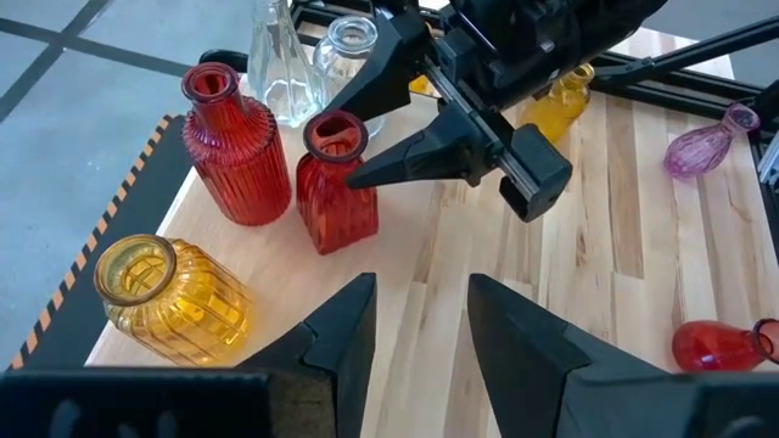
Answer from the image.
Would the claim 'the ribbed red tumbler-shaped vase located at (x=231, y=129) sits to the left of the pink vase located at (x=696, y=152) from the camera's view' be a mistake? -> no
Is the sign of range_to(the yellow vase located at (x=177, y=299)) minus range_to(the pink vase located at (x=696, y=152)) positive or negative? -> negative
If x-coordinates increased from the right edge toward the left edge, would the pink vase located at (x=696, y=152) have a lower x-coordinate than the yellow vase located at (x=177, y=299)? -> yes
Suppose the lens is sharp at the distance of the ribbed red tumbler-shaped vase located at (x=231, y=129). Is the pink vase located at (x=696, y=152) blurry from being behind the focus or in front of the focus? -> behind the focus
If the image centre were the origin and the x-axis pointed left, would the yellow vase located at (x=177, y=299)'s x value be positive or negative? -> positive
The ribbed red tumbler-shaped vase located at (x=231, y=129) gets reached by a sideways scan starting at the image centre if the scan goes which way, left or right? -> left
